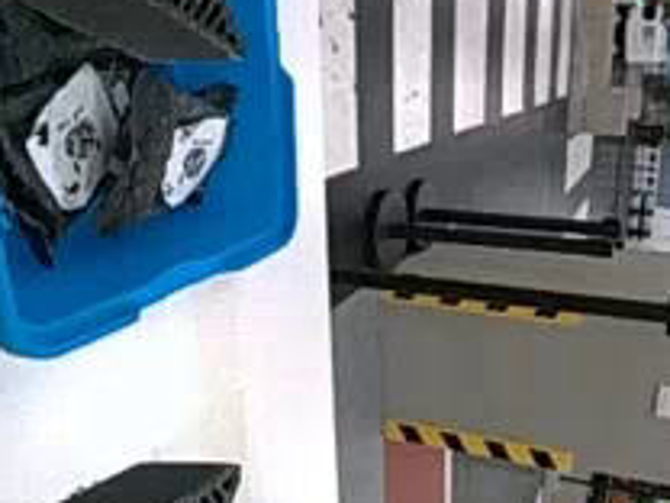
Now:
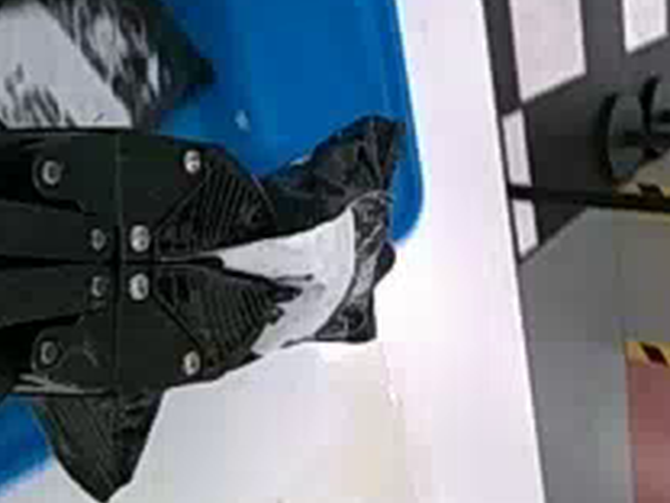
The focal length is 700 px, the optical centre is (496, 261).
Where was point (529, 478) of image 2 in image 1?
[327, 480]
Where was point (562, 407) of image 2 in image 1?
hidden
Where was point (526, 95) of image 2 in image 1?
hidden
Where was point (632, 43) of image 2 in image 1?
[400, 146]
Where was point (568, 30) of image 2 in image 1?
[346, 128]
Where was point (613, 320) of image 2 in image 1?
[374, 402]
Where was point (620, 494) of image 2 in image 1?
out of view
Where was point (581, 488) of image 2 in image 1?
out of view
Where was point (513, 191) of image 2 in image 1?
hidden
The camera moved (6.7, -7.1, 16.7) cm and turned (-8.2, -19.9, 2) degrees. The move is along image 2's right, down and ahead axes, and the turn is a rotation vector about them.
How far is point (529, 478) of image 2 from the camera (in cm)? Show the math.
In image 1: (327, 480)
Lens distortion: small
Without the rotation = (327, 480) rotated by (8.2, 19.9, -2) degrees = (581, 371)
Shift in y = 371 − 478 = -107 px
Pixels from centre = 371 − 261 = 110 px
Depth = (focal length × move down − pixels from centre × move ahead) / shift = (700 × (-7.1) − 110 × 16.7) / (-107) = (-4970 − 1837) / (-107) = -6807 / (-107) = 63.6 cm
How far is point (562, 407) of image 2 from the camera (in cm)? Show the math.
In image 1: hidden, so can't triangulate
Depth ≈ 246.7 cm
